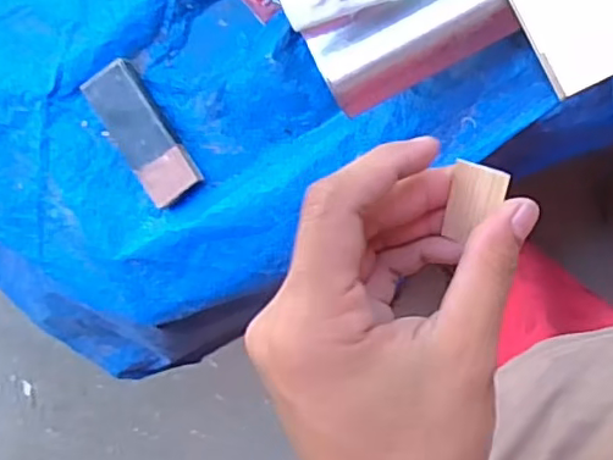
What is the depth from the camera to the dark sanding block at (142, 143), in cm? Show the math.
Edge pixels: (100, 70), (182, 197)
Real size across the line of sight ≈ 15.2 cm
Size in the image = √((182 - 100)² + (197 - 70)²) = 151 px
Focal length ≈ 690 px
Distance = focal length · real size / size in the image = 690 · 15.2 / 151 = 69.5 cm
